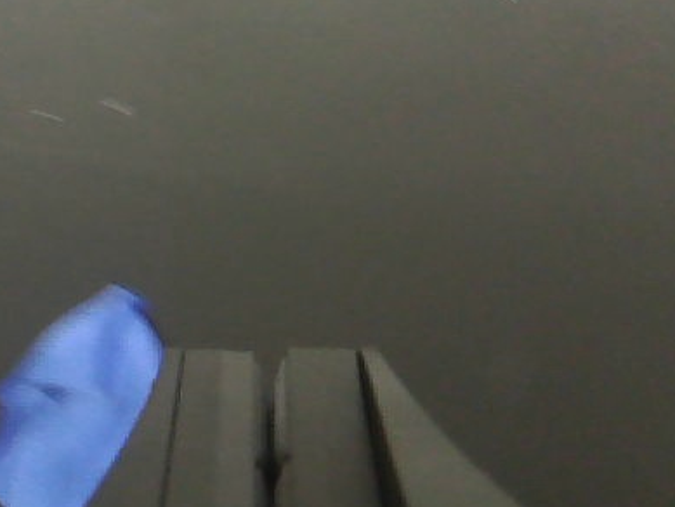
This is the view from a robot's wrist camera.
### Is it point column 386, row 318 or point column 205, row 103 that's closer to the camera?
Point column 386, row 318 is nearer.

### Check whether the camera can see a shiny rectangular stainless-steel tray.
No

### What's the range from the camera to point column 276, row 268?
About 46.1 cm from the camera.

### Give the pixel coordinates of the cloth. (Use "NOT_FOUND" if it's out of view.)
column 56, row 464

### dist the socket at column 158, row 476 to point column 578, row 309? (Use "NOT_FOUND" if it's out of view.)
NOT_FOUND

